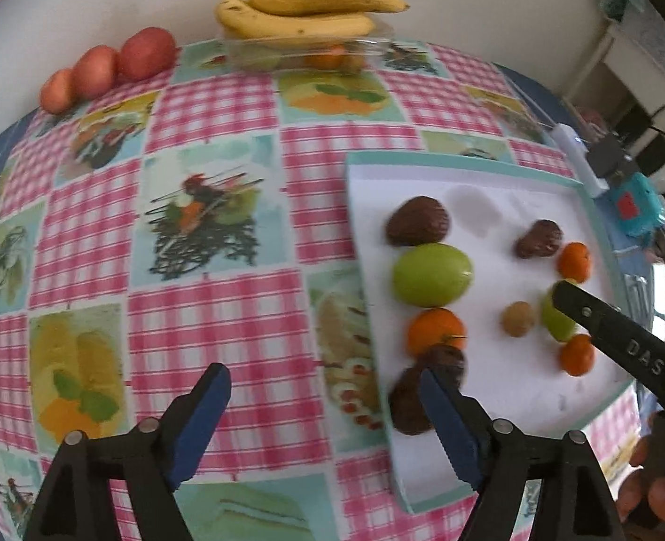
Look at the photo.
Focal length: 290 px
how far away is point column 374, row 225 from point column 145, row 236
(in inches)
about 6.6 in
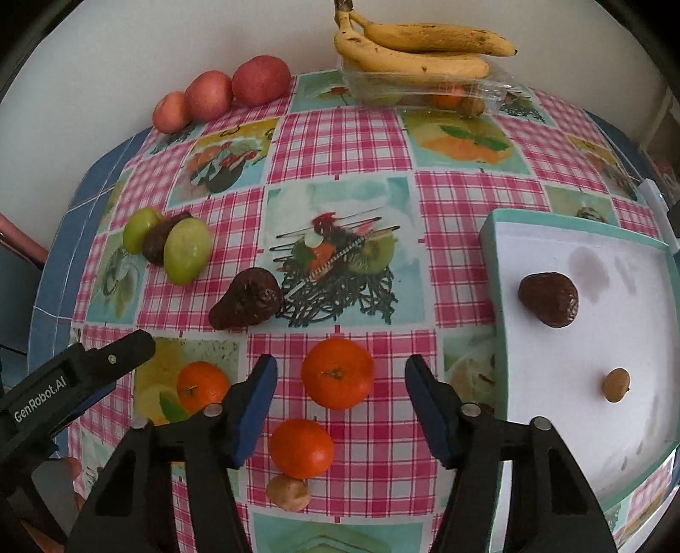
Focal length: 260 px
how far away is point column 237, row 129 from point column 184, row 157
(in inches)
about 2.9 in
